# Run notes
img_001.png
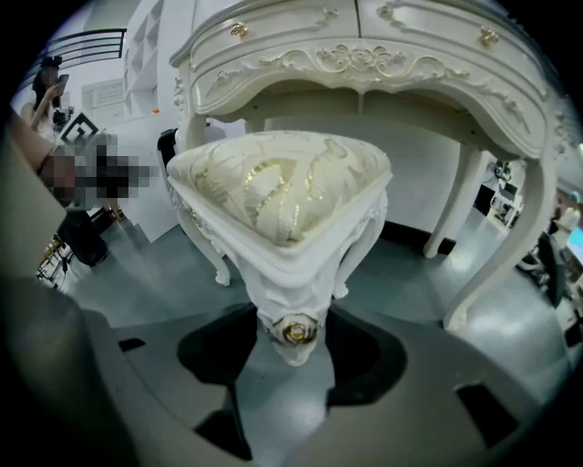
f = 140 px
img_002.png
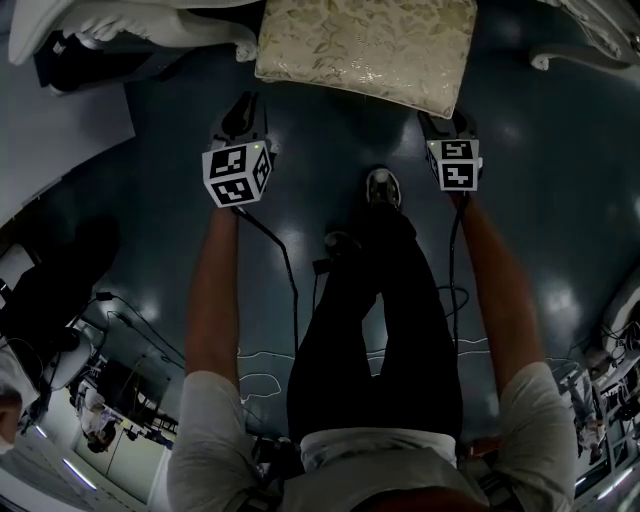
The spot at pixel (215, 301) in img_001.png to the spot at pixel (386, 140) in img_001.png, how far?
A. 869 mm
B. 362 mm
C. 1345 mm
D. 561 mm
A
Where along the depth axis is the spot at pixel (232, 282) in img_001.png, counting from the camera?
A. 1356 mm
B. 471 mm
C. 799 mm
B
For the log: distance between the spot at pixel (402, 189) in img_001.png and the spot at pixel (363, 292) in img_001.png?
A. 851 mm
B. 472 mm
B
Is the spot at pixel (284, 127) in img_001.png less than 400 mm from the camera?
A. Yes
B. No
B
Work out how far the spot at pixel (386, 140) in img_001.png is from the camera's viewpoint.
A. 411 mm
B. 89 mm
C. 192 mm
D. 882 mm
A
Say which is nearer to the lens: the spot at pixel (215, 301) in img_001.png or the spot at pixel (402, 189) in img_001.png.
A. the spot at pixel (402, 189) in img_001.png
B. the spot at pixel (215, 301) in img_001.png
B
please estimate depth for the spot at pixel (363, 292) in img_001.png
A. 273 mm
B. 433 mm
B
